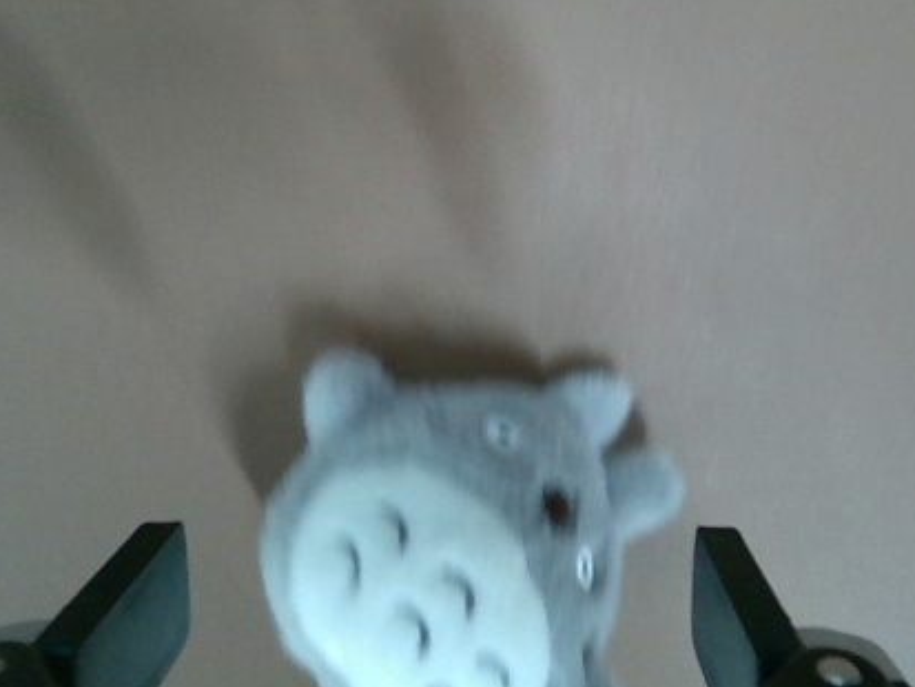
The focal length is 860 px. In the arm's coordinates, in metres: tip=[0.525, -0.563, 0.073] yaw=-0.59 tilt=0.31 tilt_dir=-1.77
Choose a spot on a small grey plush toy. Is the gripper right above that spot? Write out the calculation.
Small grey plush toy: at (450, 524)
Spot straight below the gripper: (431, 474)
Offset right in the picture ≈ 0.004 m
Offset up in the picture ≈ -0.009 m
Picture right, in the arm's axes = (cos(yaw), sin(yaw)) = (cos(-0.59), sin(-0.59)) = (0.831, -0.556)
Picture up, in the arm's axes = (-sin(yaw), cos(yaw)) = (0.556, 0.831)
Move = offset right × picture right + offset up × picture up = 0.004 × (0.831, -0.556) + (-0.009) × (0.556, 0.831) = (-0.002, -0.010) m
New position = tip + move = (0.525, -0.563) + (-0.002, -0.010) = (0.523, -0.573) m
Length of the move = √((-0.002)² + (-0.010)²) = 0.010 m
Lined up (within 0.02 m)? 0.010 < 0.02, so yes
